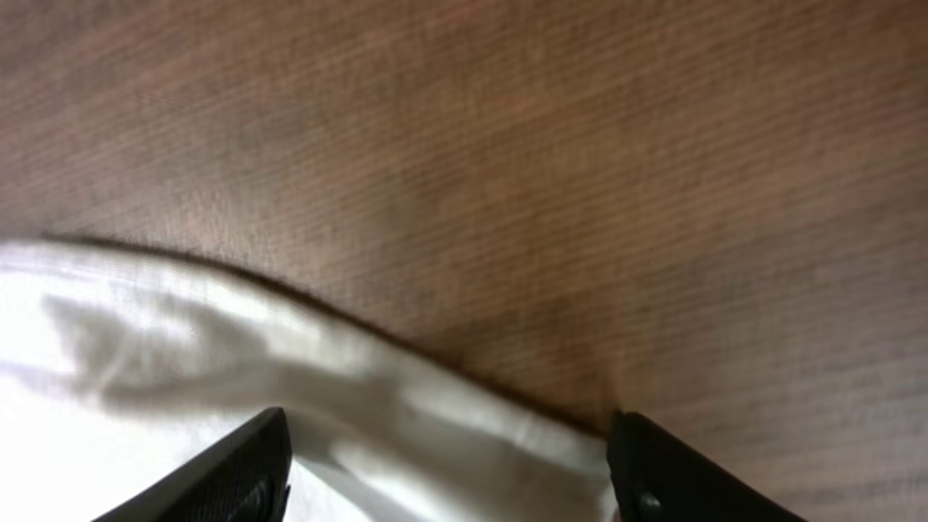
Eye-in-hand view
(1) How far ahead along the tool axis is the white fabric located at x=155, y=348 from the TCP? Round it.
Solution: 3 cm
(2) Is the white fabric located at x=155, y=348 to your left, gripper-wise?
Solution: yep
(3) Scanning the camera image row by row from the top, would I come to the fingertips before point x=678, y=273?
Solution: nope
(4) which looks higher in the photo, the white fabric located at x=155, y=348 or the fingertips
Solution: the white fabric located at x=155, y=348
